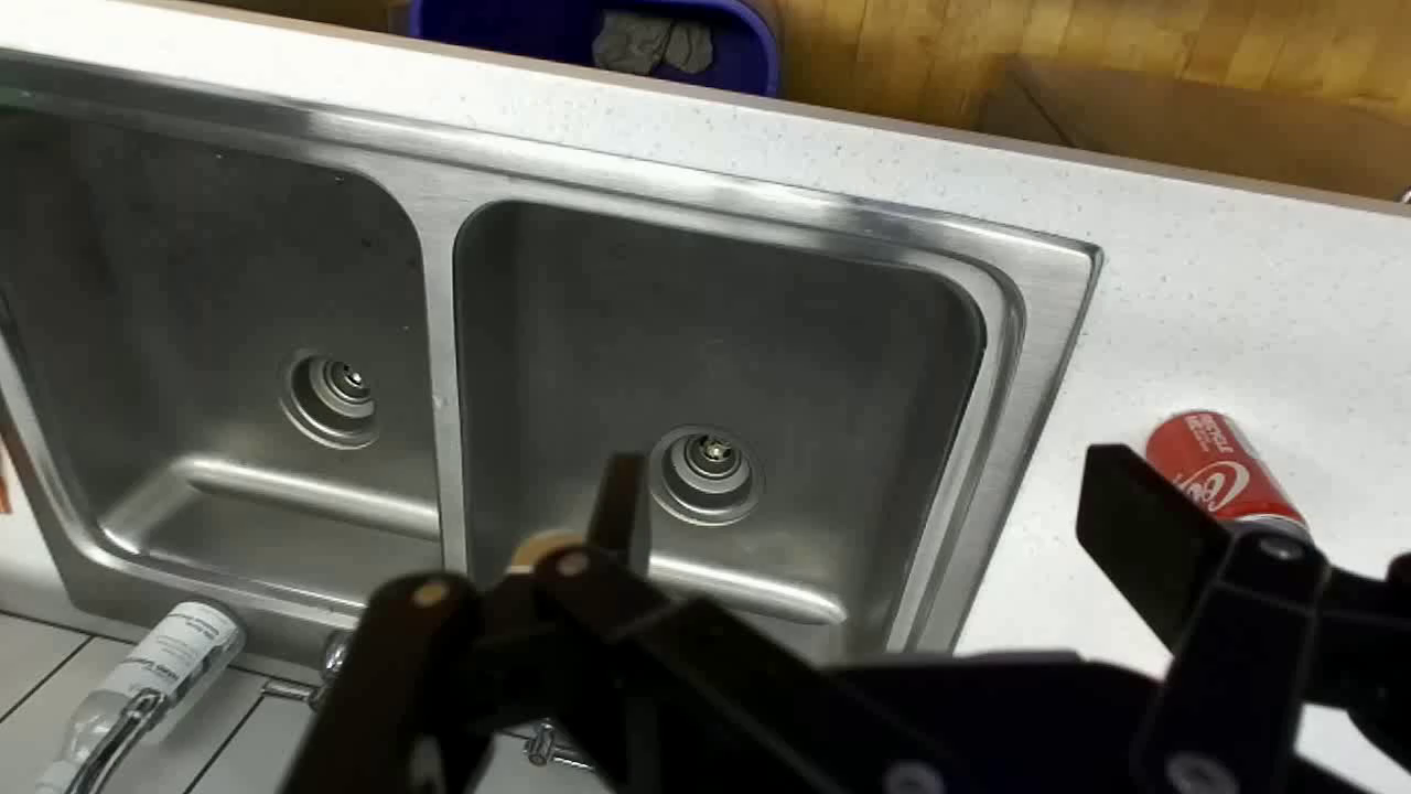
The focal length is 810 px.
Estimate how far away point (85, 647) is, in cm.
84.4
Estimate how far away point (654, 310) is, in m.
0.66
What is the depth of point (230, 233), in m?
0.72
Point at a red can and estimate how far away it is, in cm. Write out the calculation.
Pixel: (1207, 468)
Edge pixels: (1165, 421), (1278, 516)
Span in pixels = √((1278 − 1165)² + (516 − 421)²) = 148 px
Physical span ≈ 8.3 cm
Depth = focal length × physical span ÷ span in pixels = 810 × 8.3 ÷ 148 = 45.4 cm
